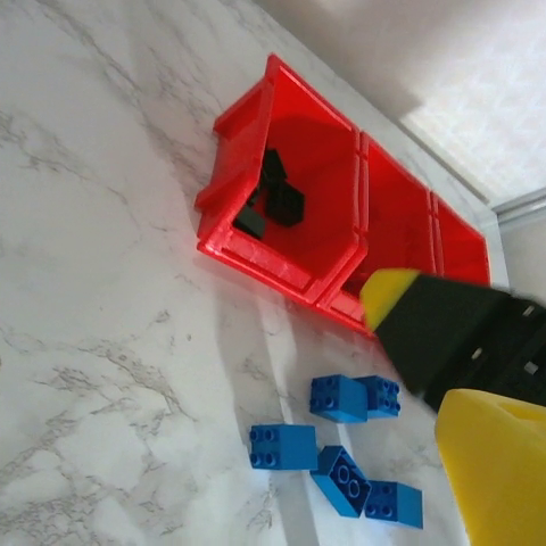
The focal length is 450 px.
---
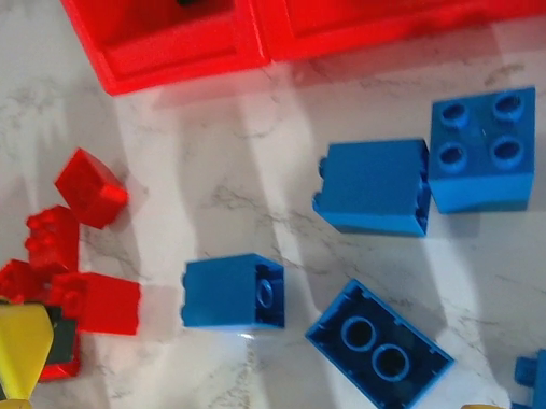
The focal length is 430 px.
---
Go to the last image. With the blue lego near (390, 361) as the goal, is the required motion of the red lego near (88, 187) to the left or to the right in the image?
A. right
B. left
A
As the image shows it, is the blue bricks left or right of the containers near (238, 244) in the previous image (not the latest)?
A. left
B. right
B
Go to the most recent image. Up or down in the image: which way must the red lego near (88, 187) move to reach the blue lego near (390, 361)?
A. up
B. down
B
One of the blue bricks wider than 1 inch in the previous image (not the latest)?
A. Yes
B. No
A
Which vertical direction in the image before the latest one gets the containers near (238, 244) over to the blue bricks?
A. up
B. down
B
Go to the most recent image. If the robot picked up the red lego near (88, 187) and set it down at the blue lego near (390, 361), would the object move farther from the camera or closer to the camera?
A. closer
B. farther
A
